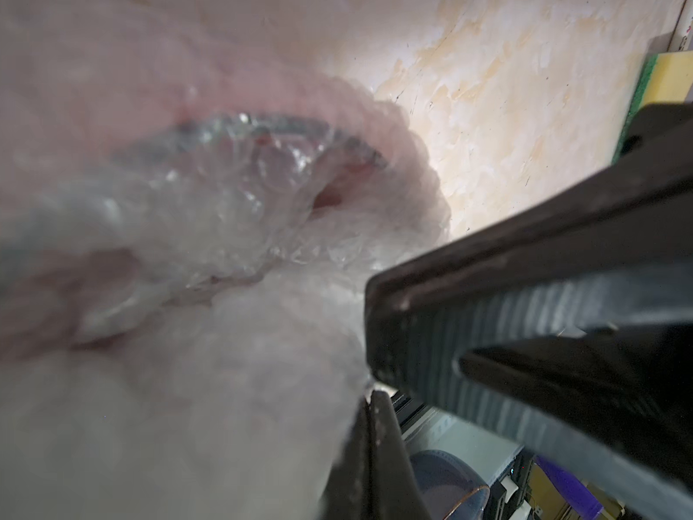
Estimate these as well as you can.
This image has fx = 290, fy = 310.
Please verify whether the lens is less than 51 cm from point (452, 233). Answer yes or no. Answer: yes
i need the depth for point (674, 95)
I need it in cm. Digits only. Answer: 30.6
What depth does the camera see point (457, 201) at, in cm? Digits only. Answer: 21.5
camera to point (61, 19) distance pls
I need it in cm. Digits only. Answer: 8.3
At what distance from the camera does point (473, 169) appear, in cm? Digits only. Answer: 21.1
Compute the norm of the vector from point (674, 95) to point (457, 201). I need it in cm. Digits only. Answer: 33.5
